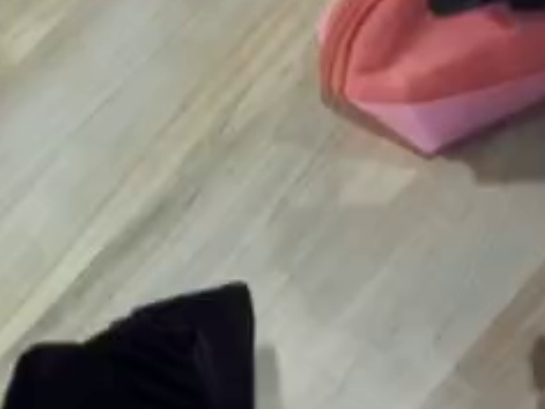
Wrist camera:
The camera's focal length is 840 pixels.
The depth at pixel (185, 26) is thirty-seven centimetres.
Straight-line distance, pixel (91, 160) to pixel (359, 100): twelve centimetres.
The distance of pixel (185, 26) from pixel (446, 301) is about sixteen centimetres.
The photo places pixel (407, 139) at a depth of thirty-four centimetres.
